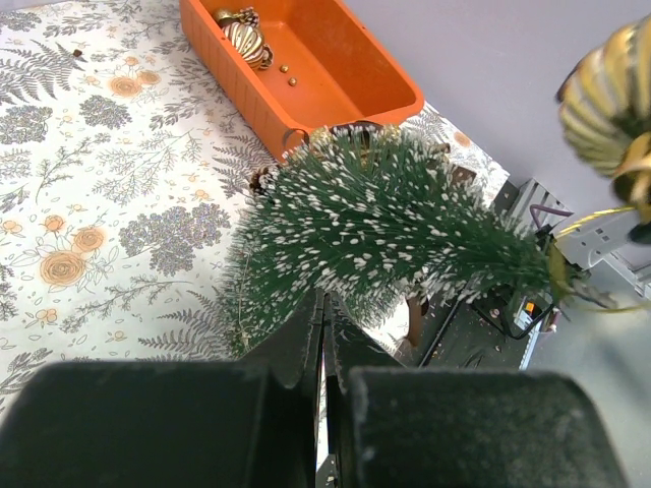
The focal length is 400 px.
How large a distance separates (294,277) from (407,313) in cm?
42.2

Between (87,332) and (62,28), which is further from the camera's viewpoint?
(62,28)

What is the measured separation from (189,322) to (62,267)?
141mm

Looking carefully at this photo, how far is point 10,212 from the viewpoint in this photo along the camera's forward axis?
16.27 inches

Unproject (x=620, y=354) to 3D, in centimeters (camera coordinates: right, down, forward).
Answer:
(50.3, 18.2, 67.0)

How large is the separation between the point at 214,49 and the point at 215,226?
0.259 metres

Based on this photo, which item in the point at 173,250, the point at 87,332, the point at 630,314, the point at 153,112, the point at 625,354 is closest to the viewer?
the point at 87,332

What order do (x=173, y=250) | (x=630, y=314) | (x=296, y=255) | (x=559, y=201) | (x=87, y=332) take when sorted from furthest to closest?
(x=559, y=201) > (x=630, y=314) > (x=173, y=250) > (x=87, y=332) > (x=296, y=255)

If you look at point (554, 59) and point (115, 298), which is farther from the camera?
point (554, 59)

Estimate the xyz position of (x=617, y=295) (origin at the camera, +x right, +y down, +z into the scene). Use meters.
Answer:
(0.560, 0.092, 0.755)

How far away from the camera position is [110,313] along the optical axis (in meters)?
0.403

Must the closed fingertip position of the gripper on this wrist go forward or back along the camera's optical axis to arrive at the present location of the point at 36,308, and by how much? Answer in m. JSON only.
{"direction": "forward", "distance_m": 0.230}

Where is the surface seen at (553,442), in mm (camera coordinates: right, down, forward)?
(17, 15, 30)

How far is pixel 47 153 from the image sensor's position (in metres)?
0.462

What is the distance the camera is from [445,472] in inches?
1.43

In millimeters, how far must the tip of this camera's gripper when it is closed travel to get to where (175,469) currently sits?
115

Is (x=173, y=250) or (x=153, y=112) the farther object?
(x=153, y=112)

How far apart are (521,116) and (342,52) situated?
37.8cm

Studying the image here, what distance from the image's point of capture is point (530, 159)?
0.826m

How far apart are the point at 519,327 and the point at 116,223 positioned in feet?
1.905

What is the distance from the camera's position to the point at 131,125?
52.7cm

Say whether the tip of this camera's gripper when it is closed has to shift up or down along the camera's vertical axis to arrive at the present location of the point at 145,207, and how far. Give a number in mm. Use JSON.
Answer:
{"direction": "up", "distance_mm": 67}

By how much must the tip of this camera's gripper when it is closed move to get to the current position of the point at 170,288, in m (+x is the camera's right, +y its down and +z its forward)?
(-0.172, 0.026, 0.290)

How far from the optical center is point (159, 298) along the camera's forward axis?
42.9 centimetres

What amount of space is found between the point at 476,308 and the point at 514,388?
602 millimetres

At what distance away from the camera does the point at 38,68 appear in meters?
0.515

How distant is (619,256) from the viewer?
0.812 meters
